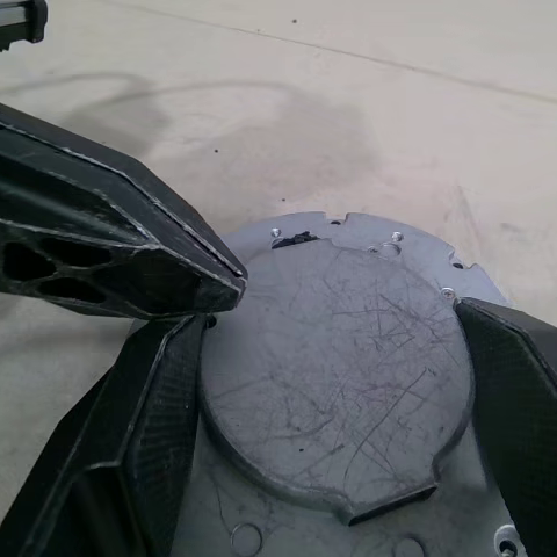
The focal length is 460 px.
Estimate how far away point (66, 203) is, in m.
0.07
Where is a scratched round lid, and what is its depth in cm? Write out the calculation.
Pixel: (337, 374)
Edge pixels: (218, 318), (459, 436)
Size in the image = √((459 − 218)² + (436 − 318)²) = 268 px
Actual size ≈ 5.3 cm
Depth = focal length × actual size / size in the image = 460 × 5.3 / 268 = 9.1 cm
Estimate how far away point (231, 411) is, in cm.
8.6
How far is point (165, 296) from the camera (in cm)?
8.2
